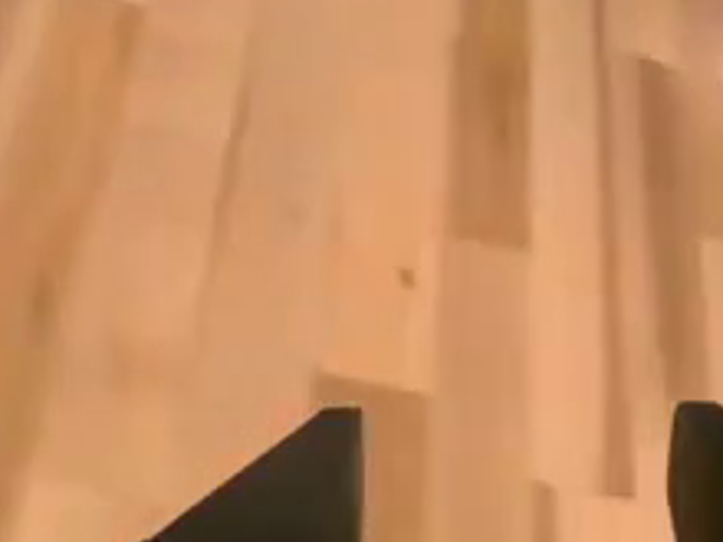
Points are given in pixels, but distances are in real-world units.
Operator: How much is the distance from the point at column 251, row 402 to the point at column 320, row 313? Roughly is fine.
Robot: 5 cm
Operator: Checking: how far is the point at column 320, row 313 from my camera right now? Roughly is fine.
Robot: 40 cm
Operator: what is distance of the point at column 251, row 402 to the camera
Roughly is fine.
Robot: 38 cm
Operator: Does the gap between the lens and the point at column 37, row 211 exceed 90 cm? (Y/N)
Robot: N
